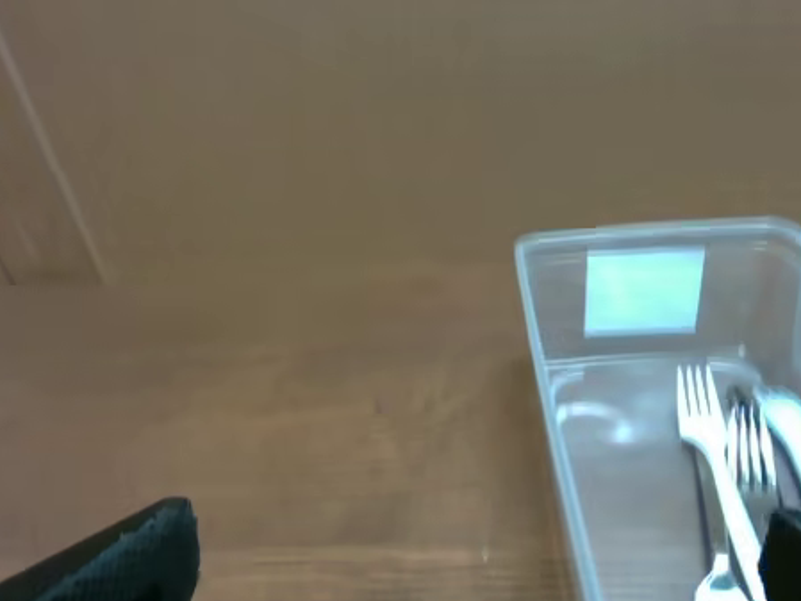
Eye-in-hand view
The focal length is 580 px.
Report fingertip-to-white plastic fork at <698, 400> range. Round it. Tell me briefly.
It measures 32 centimetres.
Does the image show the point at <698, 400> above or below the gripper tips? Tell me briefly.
The point at <698, 400> appears above the gripper tips in the image.
